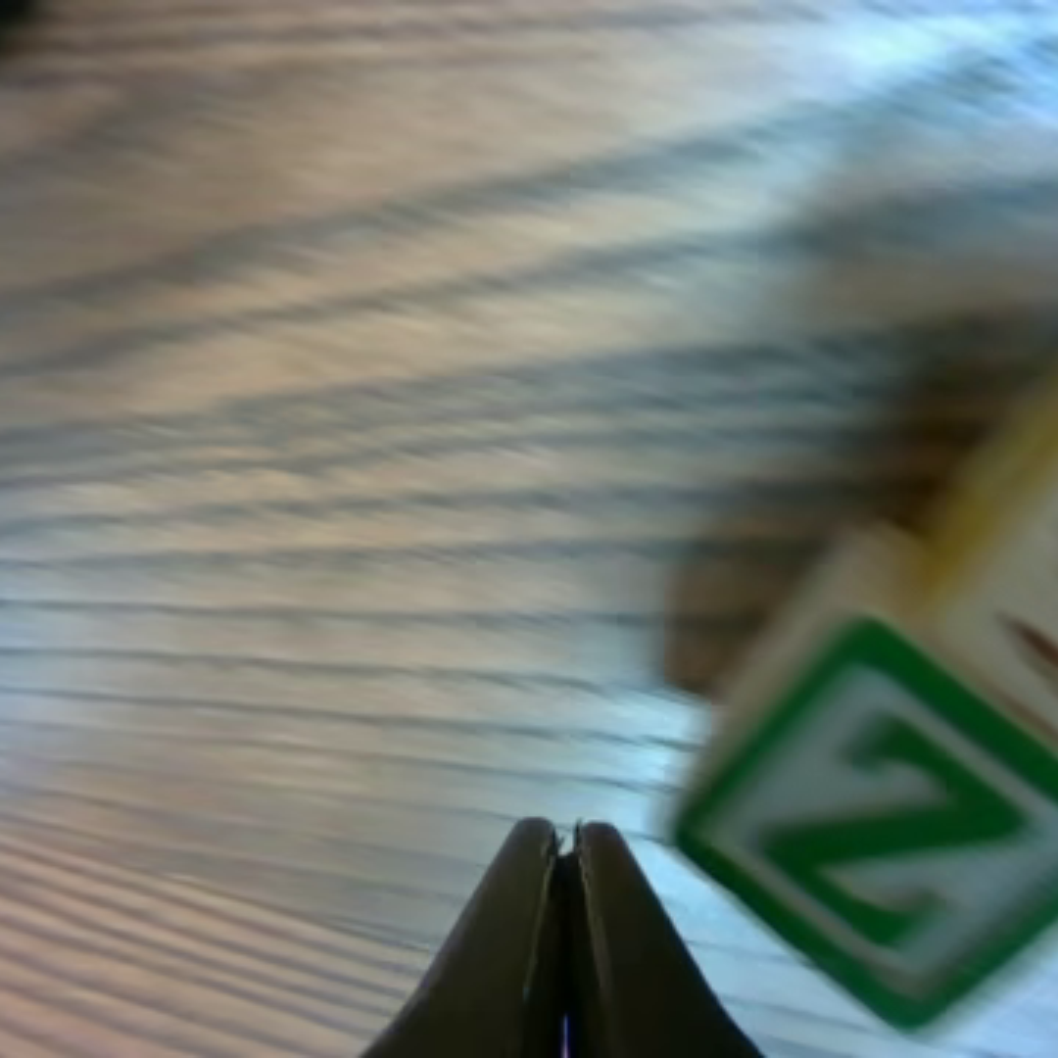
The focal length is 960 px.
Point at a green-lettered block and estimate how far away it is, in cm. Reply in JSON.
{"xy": [894, 824], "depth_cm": 7.9}
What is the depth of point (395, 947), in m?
0.143
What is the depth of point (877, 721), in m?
0.078
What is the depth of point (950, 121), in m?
0.092
